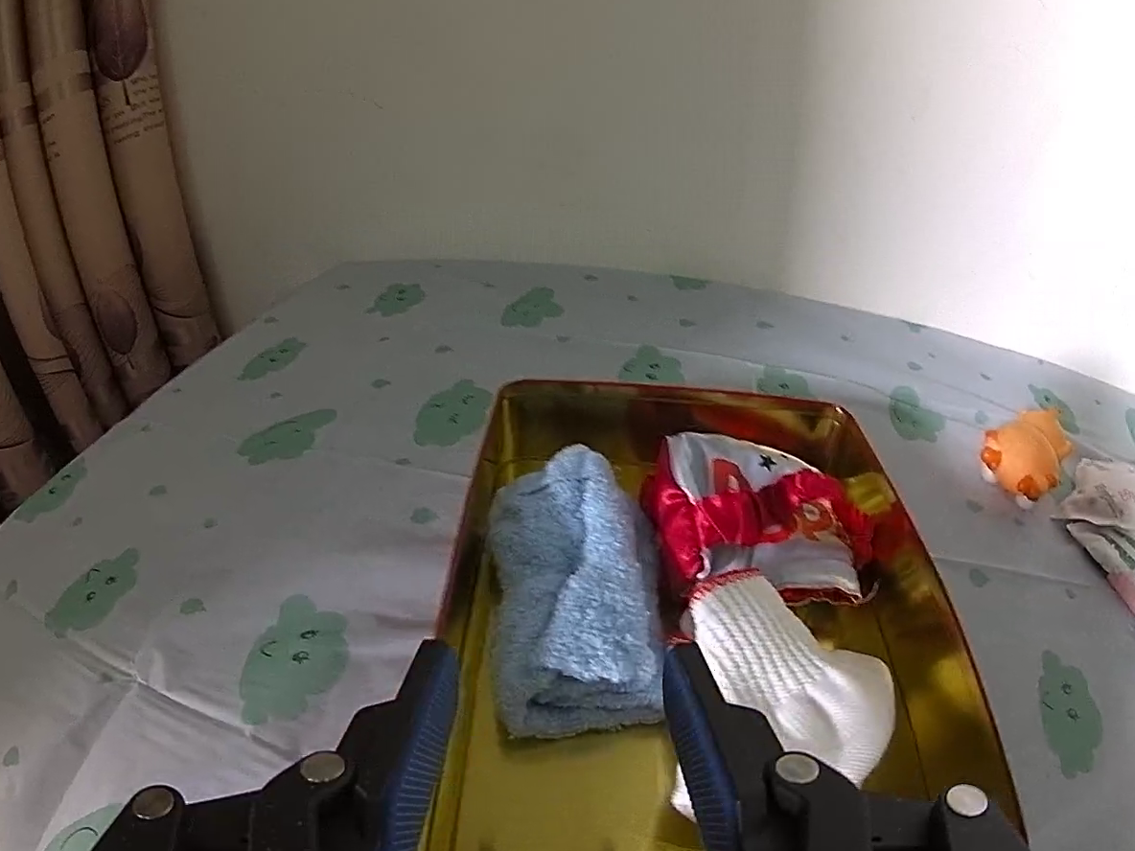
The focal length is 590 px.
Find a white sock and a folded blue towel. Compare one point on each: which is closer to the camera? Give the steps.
White sock: pixel (799, 679), depth ≈ 16.9 cm
Folded blue towel: pixel (573, 591), depth ≈ 19.5 cm
Depths: 16.9 < 19.5
Closer: white sock
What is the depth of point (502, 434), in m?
0.271
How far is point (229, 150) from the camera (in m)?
0.527
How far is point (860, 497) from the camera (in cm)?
24.7
